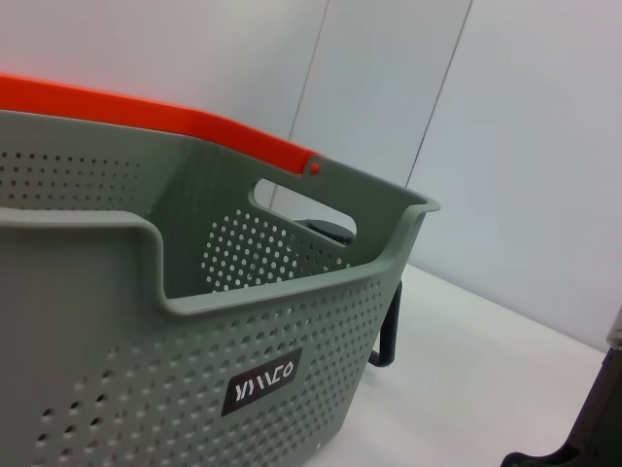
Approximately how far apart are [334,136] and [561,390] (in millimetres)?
403

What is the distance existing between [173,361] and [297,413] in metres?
0.13

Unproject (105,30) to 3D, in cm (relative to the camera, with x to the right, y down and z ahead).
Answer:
(-15.0, -15.5, 44.8)

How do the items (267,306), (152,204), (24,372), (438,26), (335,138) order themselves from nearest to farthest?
(24,372)
(267,306)
(152,204)
(335,138)
(438,26)

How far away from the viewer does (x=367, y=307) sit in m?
0.38

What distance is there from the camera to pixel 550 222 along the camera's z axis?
0.89 m

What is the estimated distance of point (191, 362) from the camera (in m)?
0.25

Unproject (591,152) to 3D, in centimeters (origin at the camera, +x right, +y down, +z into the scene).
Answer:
(40.8, -12.2, 85.2)

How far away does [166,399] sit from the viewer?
0.25m

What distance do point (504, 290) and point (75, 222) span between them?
0.85 m

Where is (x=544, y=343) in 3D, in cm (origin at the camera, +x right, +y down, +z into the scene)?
(32.6, 14.5, 81.1)

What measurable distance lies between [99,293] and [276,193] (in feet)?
1.71

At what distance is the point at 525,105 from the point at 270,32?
47.1cm

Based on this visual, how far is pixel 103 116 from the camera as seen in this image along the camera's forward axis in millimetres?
463

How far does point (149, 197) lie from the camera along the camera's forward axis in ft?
1.72

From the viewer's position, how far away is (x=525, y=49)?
88.8cm

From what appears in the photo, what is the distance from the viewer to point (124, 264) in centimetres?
19.7

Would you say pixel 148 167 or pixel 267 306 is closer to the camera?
pixel 267 306

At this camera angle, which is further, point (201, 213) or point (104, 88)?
point (201, 213)

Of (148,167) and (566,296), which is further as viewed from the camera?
(566,296)

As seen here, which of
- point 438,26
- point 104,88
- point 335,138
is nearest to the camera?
point 104,88

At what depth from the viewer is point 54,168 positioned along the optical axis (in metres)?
0.45

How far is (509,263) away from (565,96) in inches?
10.12
